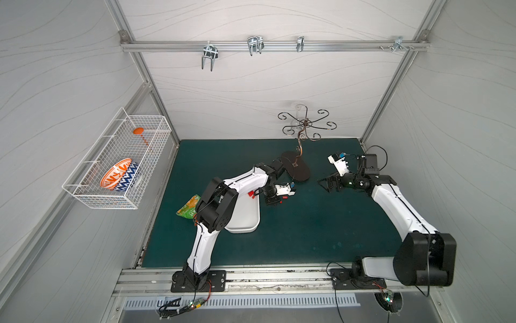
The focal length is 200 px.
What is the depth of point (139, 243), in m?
0.887
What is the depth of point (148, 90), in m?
0.925
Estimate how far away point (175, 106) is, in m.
1.072
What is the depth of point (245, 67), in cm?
92.0
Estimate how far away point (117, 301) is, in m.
0.712
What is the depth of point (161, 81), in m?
0.960
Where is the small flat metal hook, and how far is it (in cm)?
(300, 45), 79.5 cm
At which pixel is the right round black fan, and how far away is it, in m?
(393, 306), 0.726 m
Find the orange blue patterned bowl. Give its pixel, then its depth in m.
(118, 179), 0.581 m
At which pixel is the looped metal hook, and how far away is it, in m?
(256, 43), 0.779 m
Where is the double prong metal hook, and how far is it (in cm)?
(210, 51), 79.4 cm
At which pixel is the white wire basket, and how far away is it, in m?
(115, 171), 0.661 m
